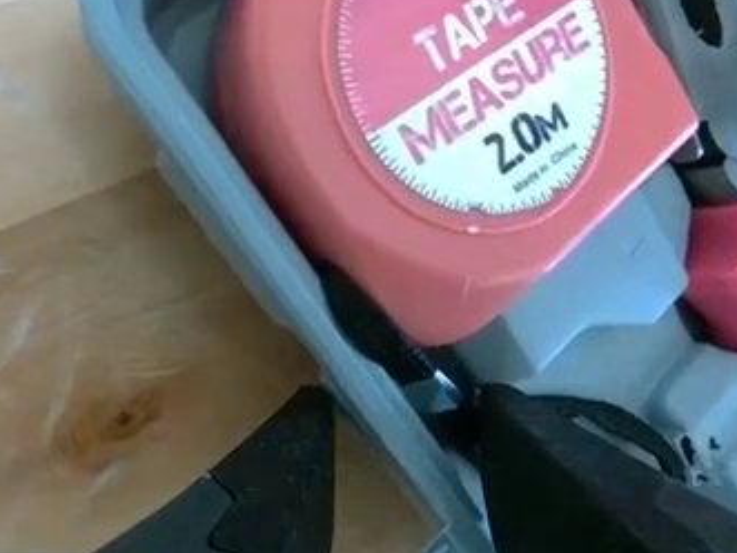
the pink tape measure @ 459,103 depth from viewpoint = 9 cm
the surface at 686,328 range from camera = 12 cm
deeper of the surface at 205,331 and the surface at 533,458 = The surface at 205,331
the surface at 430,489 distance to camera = 9 cm
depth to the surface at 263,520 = 6 cm
